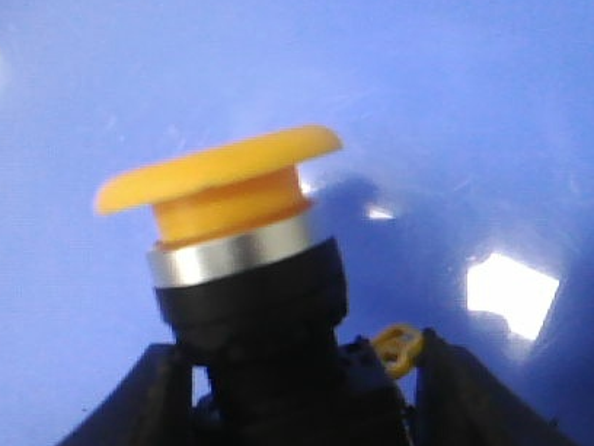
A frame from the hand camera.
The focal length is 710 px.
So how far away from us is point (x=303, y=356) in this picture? Approximately 10.8 centimeters.
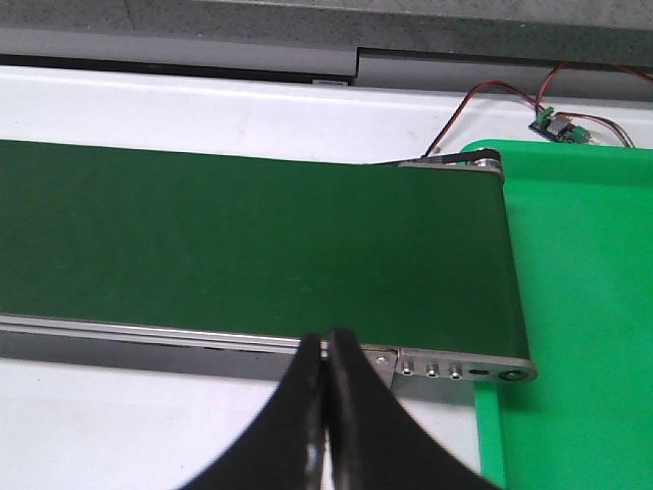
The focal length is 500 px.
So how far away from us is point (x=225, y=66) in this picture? Approximately 56.2 centimeters.
